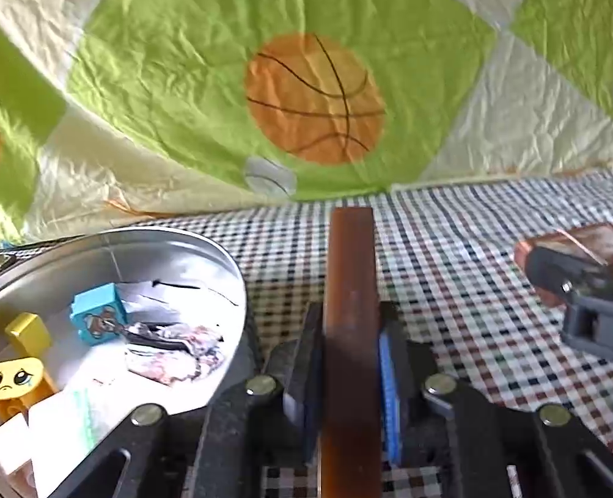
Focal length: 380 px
1. I'm trying to tell which is farther from the camera, pixel (312,358) or pixel (384,175).
Pixel (384,175).
2. For this image, determine the depth of pixel (481,135). Answer in centimetres.
Approximately 42.3 cm.
3. Which is at a greater distance from the camera, pixel (454,432) or pixel (310,128)?
Pixel (310,128).
